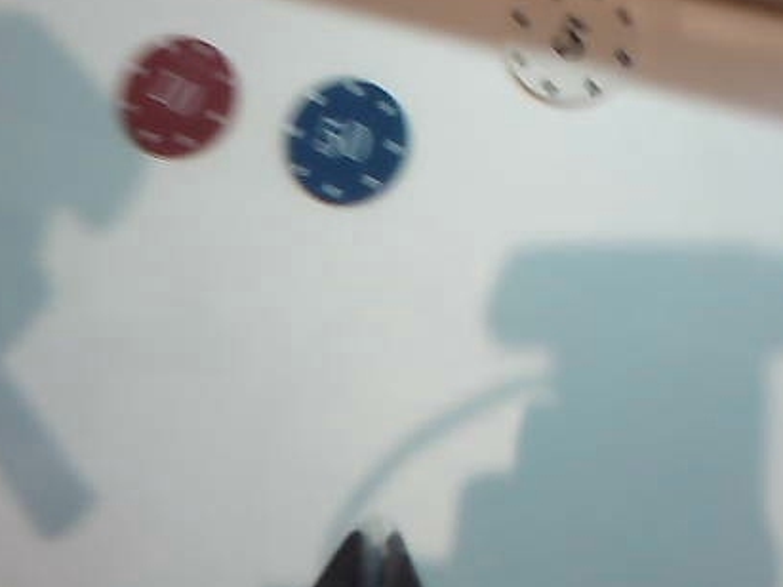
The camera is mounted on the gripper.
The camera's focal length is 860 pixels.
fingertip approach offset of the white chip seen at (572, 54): 7.0 inches
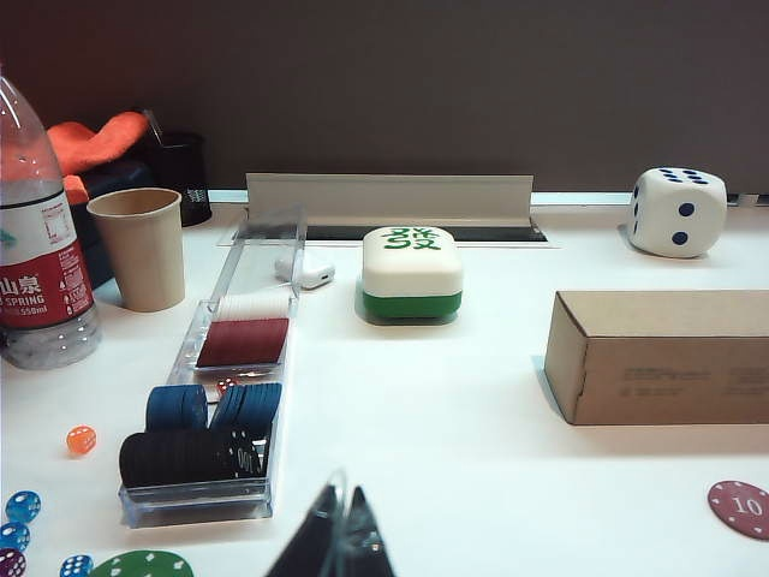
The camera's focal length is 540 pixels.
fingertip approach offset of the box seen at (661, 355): 8.4 inches
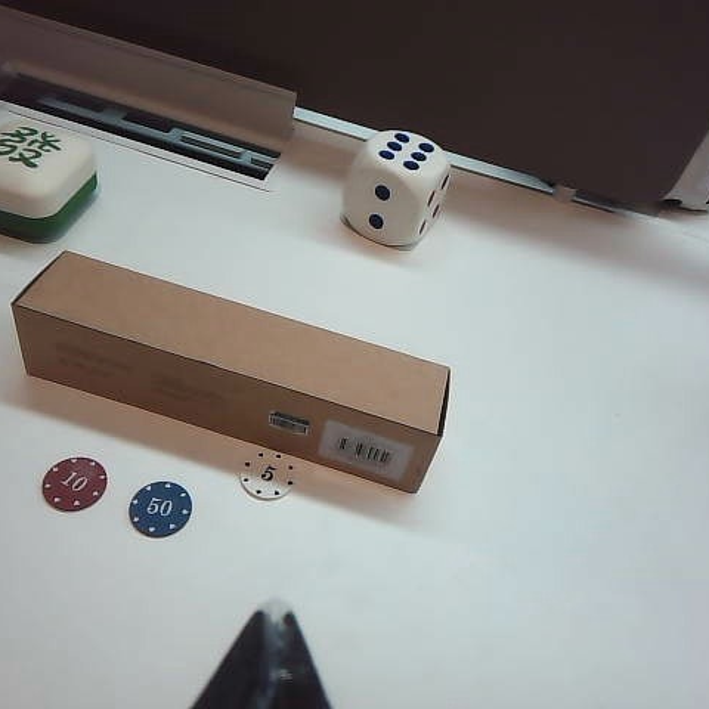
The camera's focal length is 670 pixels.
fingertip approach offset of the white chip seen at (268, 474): 11.3 inches
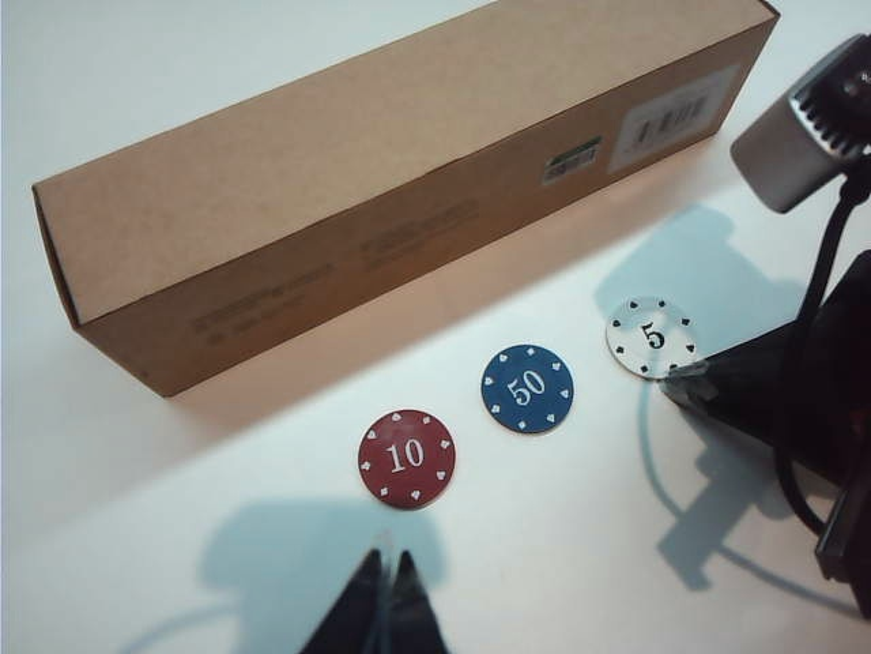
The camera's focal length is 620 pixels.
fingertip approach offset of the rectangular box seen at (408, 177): 6.1 inches
